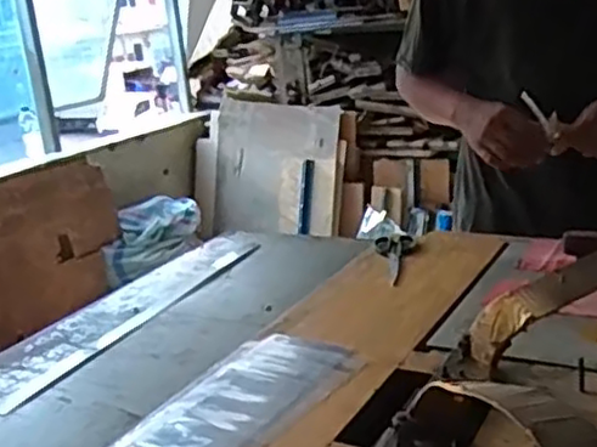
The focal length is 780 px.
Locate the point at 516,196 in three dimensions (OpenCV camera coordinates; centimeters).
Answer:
(37.3, -4.7, 133.2)

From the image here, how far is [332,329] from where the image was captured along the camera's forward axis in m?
1.046

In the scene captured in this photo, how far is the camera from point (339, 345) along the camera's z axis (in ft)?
3.255

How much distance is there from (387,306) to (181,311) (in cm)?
31.9

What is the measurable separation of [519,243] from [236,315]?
0.484 m

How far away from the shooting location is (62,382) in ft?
3.354

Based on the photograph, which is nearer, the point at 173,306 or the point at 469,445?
the point at 469,445

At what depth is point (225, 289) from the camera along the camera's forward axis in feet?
4.174

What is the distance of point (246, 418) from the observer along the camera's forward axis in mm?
856

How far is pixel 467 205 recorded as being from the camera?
1462 mm

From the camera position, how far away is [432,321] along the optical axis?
3.398ft

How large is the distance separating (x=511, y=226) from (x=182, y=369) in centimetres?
66.5

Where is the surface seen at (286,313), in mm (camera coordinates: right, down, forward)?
(-17, 128, 1111)

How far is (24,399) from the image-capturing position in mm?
994

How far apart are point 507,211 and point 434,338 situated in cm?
45.5

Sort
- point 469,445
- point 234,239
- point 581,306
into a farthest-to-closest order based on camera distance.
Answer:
point 234,239
point 581,306
point 469,445

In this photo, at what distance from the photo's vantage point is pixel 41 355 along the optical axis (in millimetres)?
1103

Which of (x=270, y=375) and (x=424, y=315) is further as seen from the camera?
(x=424, y=315)

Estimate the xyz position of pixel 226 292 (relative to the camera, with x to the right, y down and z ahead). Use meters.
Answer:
(-0.114, 0.110, 1.260)

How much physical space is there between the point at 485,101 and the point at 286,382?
62.4 centimetres

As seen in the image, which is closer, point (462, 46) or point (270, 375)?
point (270, 375)

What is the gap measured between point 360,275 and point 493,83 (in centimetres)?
38.1

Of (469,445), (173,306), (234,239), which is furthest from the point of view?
(234,239)
